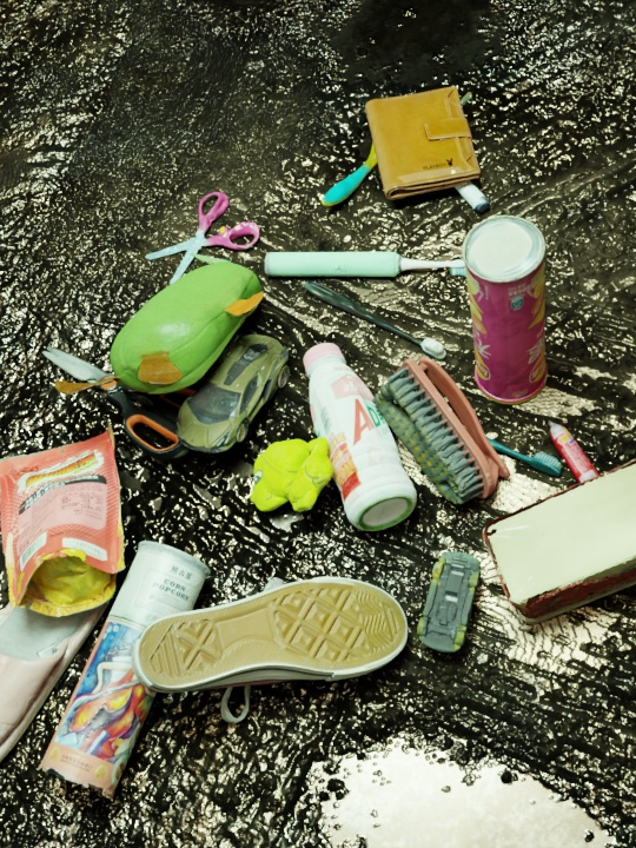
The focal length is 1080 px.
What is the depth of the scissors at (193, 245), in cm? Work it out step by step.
Edge pixels: (220, 191), (152, 259)
Physical size across the view: about 10.8 cm
Apparent size = sqrt((220 - 152)^2 + (259 - 191)^2) = 96 px
Distance = focal length * physical size / apparent size = 1080 * 10.8 / 96 = 121.5 cm
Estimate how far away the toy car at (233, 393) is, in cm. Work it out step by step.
Edge pixels: (279, 341), (188, 449)
Physical size across the view: about 14.1 cm
Apparent size = sqrt((279 - 188)^2 + (449 - 341)^2) = 141 px
Distance = focal length * physical size / apparent size = 1080 * 14.1 / 141 = 108.0 cm
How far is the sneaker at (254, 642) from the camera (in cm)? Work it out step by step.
Edge pixels: (135, 644), (407, 623)
Physical size across the view: about 23.8 cm
Apparent size = sqrt((407 - 135)^2 + (644 - 623)^2) = 273 px
Distance = focal length * physical size / apparent size = 1080 * 23.8 / 273 = 94.2 cm
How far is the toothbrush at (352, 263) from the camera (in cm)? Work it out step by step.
Edge pixels: (263, 263), (464, 263)
Physical size across the view: about 21.5 cm
Apparent size = 464 - 263 = 201 px
Distance = focal length * physical size / apparent size = 1080 * 21.5 / 201 = 115.5 cm
